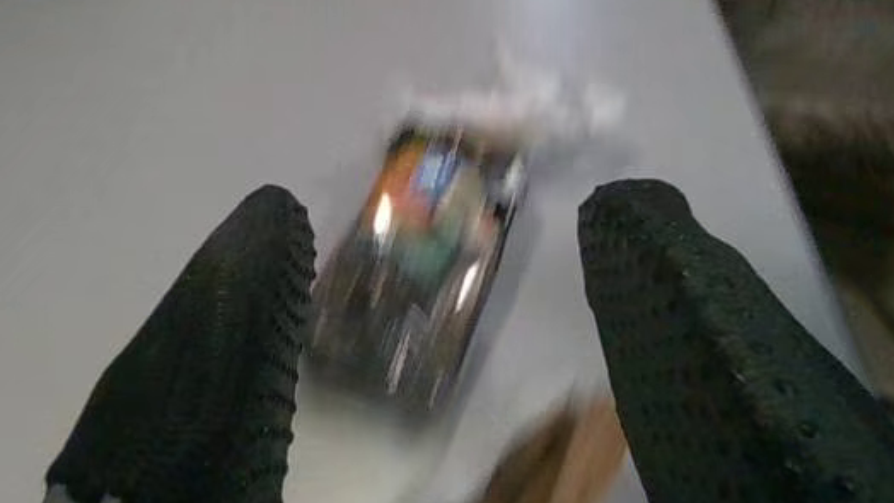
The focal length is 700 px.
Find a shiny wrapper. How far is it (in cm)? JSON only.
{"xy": [425, 266], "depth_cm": 22.9}
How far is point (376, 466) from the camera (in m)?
0.20
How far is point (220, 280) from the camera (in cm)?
7.5
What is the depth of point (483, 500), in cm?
17.0
